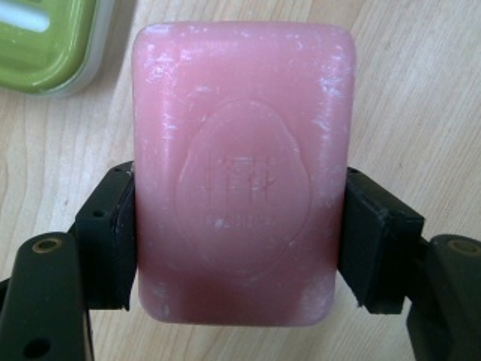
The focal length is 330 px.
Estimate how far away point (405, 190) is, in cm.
17.1
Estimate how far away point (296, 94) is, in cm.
6.7
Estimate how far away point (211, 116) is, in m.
0.07
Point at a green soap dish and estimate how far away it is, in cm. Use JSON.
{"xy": [21, 44], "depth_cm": 14.8}
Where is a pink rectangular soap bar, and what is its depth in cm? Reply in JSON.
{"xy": [244, 84], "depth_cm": 6.7}
